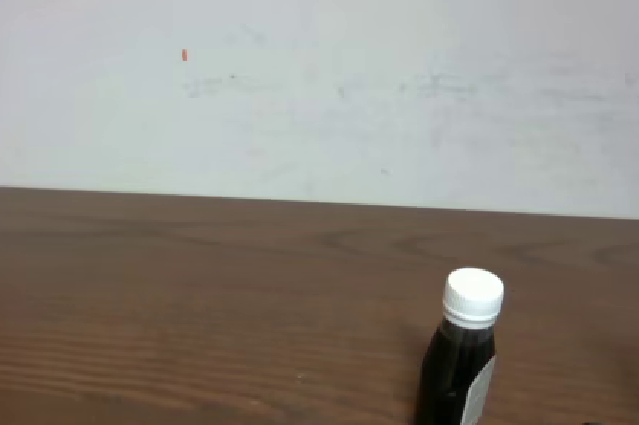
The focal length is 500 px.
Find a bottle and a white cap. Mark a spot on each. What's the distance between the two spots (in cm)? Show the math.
Bottle: pixel (460, 356), depth ≈ 26.8 cm
White cap: pixel (474, 288), depth ≈ 25.6 cm
Offset across the image ≈ 3.8 cm
Depth offset = 26.8 - 25.6 = 1.2 cm
Total distance = √(offset across the image² + depth offset²) = √(3.8² + 1.2²) = 4.0 cm
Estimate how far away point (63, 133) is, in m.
0.597
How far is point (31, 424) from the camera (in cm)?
31.4
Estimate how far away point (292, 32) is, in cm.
50.7
